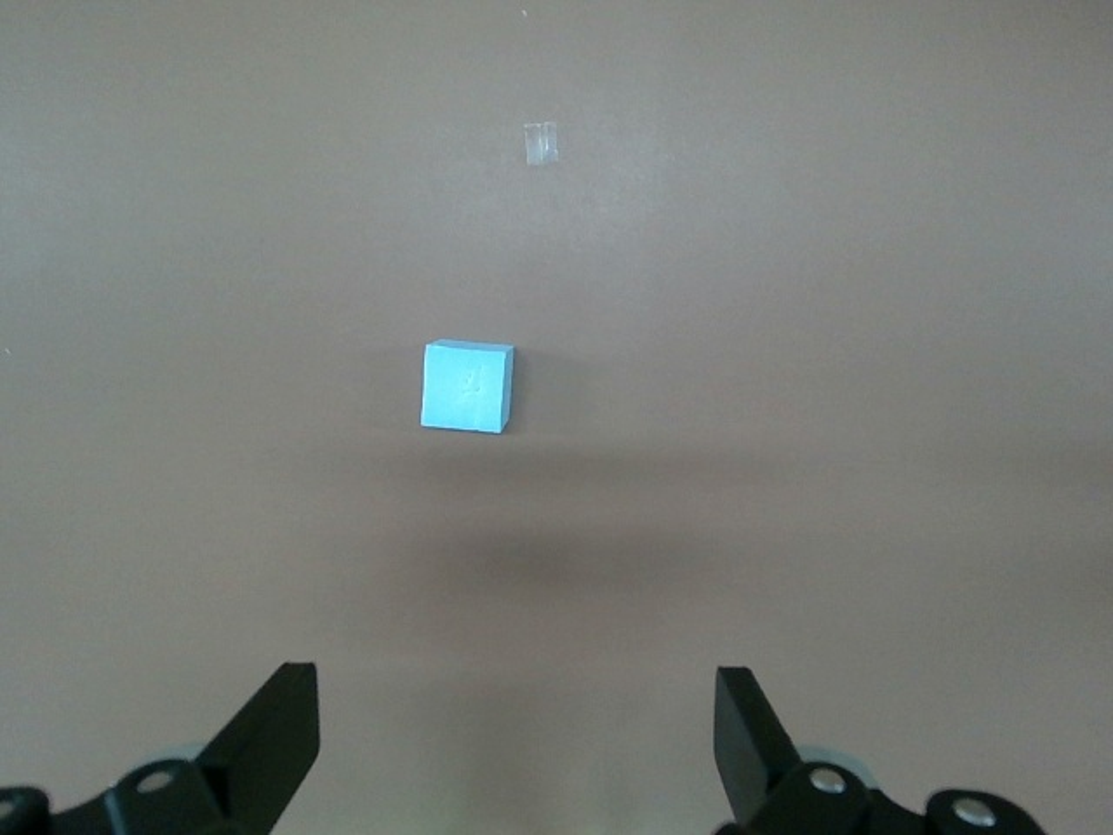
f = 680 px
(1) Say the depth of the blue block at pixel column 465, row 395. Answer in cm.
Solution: 49.7 cm
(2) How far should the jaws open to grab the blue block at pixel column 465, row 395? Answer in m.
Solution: 0.063 m
